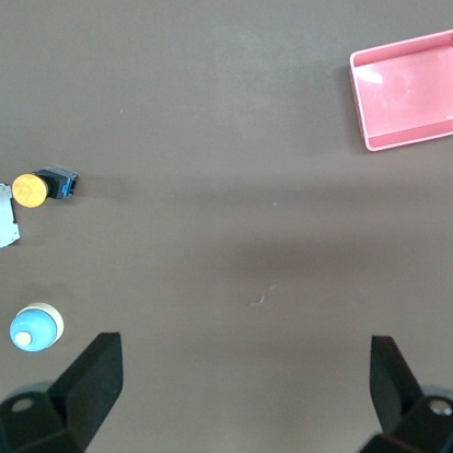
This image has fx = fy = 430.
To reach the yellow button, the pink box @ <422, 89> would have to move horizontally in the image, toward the left.
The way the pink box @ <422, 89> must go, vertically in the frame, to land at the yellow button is down.
